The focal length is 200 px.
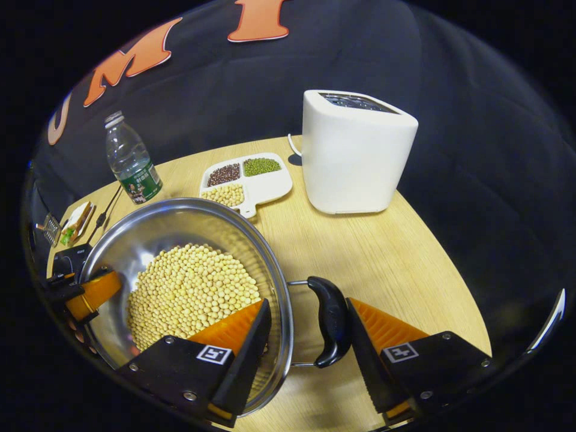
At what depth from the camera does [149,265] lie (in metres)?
0.20

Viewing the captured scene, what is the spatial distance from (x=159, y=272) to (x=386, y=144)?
0.31 m

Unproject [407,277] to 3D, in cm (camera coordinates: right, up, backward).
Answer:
(13.8, -8.1, -18.3)

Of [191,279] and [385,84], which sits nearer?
[191,279]

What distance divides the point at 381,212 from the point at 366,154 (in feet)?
0.39

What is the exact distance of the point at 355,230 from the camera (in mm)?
241

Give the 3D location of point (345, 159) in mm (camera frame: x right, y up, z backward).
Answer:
(60, 69, -192)

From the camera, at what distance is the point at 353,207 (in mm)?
241

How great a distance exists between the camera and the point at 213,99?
415 mm

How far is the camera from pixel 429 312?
14.5cm

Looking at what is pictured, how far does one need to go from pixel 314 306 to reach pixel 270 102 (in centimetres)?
55.6

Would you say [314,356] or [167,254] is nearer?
[314,356]

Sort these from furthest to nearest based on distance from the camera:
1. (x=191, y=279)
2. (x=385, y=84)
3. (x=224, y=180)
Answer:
(x=385, y=84) → (x=224, y=180) → (x=191, y=279)

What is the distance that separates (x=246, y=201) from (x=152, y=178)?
0.500 feet

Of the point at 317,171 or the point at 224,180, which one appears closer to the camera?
the point at 317,171

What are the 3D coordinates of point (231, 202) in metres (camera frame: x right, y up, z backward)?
(-0.084, 0.023, -0.275)

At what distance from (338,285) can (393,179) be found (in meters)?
0.16

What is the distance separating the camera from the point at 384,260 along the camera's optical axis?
204mm

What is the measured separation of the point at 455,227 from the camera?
1.684 ft

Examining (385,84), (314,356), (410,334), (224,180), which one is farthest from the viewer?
(385,84)

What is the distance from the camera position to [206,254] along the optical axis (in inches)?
8.16

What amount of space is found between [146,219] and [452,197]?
0.81 m

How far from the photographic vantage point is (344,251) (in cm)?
21.9
